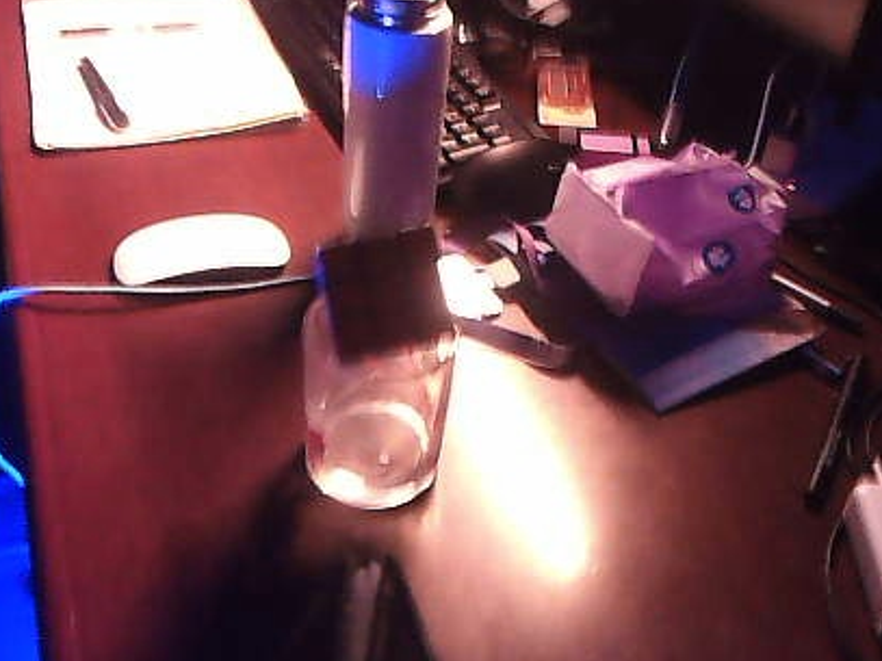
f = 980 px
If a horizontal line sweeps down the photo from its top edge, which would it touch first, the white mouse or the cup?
the white mouse

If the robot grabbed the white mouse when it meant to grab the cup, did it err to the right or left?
left

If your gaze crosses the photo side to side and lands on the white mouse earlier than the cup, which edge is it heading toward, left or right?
right

